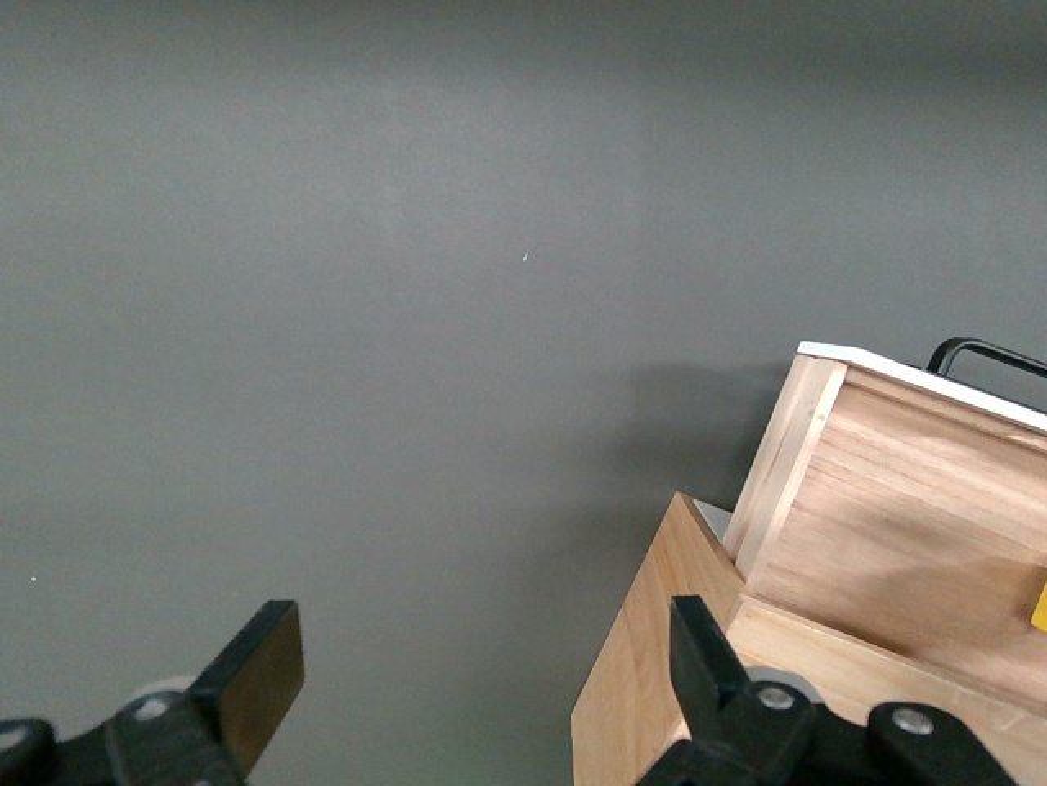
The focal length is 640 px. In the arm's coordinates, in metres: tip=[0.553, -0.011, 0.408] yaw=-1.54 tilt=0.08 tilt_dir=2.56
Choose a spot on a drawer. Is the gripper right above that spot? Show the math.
Drawer: at (892, 508)
Going straight down, the gripper lands at: (539, 396)
Gap right in the image ≈ 0.265 m
Gap up in the image ≈ -0.070 m
Image right, in the arm's axes = (cos(yaw), sin(yaw)) = (cos(-1.54), sin(-1.54)) = (0.031, -1.000)
Image up, in the arm's axes = (-sin(yaw), cos(yaw)) = (1.000, 0.031)
Move = gap right * image right + gap up * image up = 0.265 * (0.031, -1.000) + (-0.070) * (1.000, 0.031) = (-0.062, -0.267) m
Target = tip + move = (0.553, -0.011) + (-0.062, -0.267) = (0.491, -0.278) m
Distance to move = sqrt((-0.062)^2 + (-0.267)^2) = 0.274 m
Lined up (within 0.02 m)? 0.274 >= 0.02, so no
